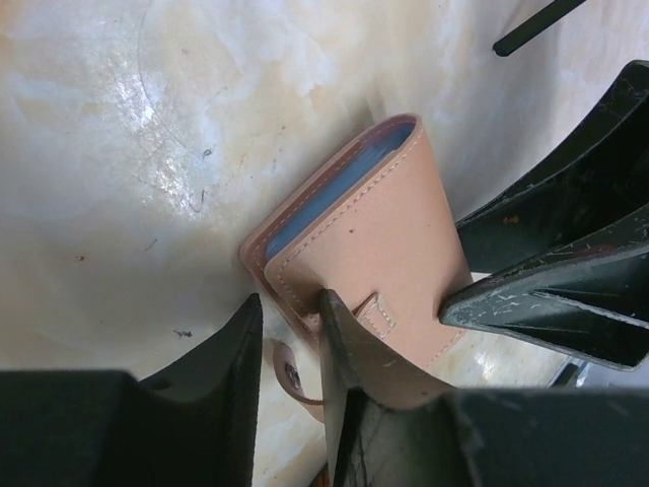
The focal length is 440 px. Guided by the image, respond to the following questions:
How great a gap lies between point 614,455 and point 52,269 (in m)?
0.111

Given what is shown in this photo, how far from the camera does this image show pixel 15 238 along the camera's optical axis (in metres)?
0.093

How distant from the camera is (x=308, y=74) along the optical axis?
13.6 centimetres

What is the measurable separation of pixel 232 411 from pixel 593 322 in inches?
6.70

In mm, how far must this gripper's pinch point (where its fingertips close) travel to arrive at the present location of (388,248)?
39

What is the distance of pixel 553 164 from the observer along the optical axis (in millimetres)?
197

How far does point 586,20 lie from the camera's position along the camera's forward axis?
26.4 centimetres

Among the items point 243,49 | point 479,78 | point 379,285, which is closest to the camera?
point 243,49

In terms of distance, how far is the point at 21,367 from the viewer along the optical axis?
0.337ft

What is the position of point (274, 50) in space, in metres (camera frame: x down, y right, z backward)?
(-0.056, -0.015, -0.125)

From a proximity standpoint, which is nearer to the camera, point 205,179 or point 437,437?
point 437,437

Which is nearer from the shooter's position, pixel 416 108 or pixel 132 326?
pixel 132 326

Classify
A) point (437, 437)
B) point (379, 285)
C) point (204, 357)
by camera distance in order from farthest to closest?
point (379, 285)
point (204, 357)
point (437, 437)

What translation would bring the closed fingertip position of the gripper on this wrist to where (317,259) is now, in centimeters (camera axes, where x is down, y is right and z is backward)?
(-1.4, 0.9, 0.8)

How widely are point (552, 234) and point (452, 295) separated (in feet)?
0.210

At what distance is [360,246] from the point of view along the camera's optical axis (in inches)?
5.87

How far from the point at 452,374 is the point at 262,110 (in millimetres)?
239

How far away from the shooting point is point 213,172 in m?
0.124

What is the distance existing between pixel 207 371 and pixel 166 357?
0.061 meters

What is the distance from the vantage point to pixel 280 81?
0.426ft

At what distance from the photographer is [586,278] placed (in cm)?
17.4

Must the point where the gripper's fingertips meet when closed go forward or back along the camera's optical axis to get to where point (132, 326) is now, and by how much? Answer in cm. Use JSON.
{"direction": "back", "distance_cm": 2.8}

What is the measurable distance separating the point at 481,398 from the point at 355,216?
0.109m

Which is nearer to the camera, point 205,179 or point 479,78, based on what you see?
point 205,179

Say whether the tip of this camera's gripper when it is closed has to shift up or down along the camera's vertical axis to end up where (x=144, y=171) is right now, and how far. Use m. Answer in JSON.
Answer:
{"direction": "up", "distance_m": 0.038}

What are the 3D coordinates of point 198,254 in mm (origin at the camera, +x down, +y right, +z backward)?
(3, -38, -129)

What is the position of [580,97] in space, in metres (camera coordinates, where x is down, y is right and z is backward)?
(-0.094, 0.165, -0.295)
